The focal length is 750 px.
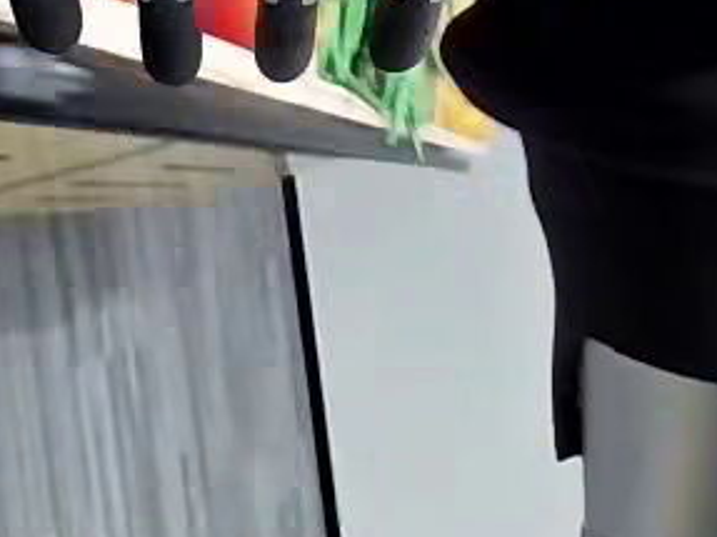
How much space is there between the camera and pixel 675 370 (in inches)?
2.97

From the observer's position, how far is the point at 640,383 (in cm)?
7.9

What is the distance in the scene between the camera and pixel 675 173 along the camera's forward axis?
0.200ft

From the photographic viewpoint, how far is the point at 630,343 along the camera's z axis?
0.253 ft

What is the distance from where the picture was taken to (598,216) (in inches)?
2.78

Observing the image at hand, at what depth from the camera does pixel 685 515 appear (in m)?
0.087

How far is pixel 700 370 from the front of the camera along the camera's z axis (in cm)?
7.4
